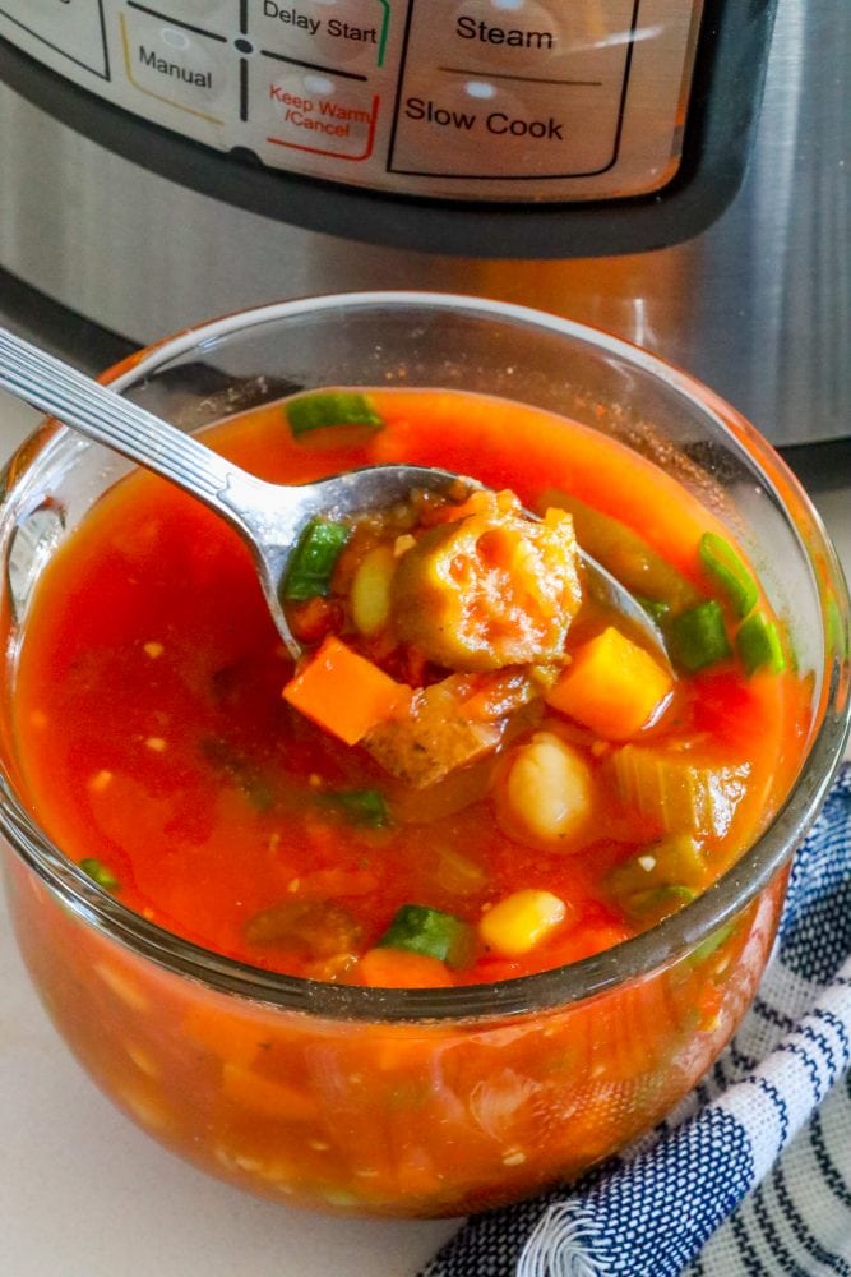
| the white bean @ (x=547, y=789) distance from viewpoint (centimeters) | 32.9 |
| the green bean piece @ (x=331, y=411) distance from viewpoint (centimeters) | 38.2 |
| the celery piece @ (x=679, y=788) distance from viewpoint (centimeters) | 33.3 |
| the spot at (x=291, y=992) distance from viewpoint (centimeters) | 29.3 |
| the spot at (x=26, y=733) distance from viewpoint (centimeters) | 34.7 |
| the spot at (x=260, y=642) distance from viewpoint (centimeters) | 35.4 |
